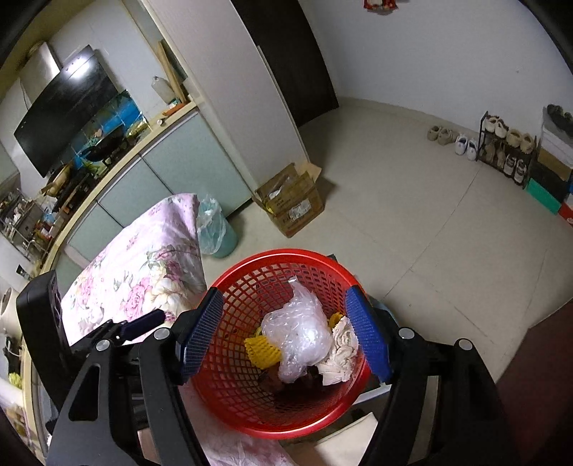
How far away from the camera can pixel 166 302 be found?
10.11 inches

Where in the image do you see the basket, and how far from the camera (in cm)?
(279, 253), 25.2 cm

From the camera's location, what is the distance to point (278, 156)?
3.436ft

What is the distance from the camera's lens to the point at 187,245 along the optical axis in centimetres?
38.1

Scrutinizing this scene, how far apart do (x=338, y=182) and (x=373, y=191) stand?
0.230 metres

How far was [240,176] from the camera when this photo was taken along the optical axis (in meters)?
1.296

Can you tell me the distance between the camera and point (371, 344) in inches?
3.12

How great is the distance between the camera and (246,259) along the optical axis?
0.861 ft

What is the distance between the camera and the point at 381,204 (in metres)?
1.056

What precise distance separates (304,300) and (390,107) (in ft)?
6.421

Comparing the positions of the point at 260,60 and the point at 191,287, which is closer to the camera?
the point at 191,287

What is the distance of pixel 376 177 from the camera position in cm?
117.8

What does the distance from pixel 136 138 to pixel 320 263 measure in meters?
1.432

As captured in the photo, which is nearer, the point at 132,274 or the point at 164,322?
the point at 164,322

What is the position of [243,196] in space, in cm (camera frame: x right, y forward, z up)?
(-26.3, 138.7, 24.9)

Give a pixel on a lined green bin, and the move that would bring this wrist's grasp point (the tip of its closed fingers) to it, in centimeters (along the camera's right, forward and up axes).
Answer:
(215, 229), offset (-36.0, 98.3, 6.5)

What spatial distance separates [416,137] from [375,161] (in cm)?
43.3

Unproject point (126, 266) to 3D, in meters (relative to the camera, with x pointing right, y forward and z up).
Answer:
(-0.310, 0.350, -0.060)

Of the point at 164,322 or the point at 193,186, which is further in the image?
the point at 193,186

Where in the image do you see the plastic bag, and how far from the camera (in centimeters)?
(297,333), 23.6 centimeters
